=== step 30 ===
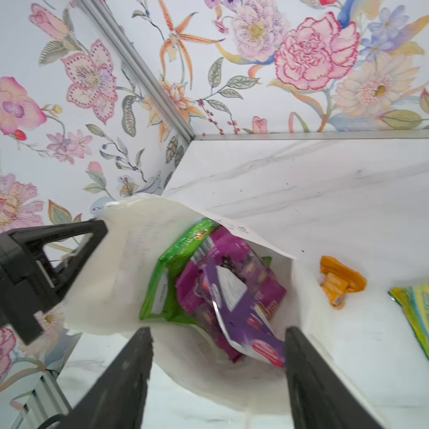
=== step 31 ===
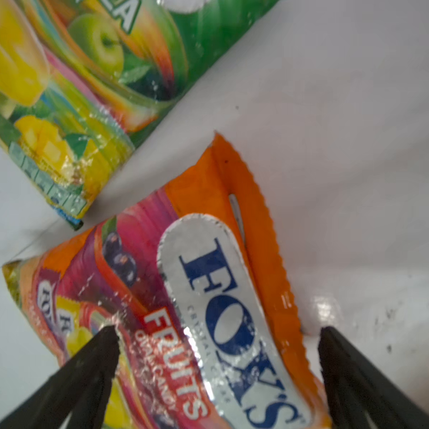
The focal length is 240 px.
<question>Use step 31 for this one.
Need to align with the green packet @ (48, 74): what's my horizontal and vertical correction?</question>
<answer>Shift it 70 mm left and 89 mm up.</answer>
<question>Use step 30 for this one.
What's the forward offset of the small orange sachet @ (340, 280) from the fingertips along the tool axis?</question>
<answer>223 mm along the approach axis.</answer>
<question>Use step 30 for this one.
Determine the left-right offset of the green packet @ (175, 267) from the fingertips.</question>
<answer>Approximately 58 mm left.</answer>
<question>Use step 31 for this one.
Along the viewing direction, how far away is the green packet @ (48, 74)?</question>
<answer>Its depth is about 99 mm.</answer>
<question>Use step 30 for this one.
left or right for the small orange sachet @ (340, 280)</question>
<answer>Hmm, right.</answer>
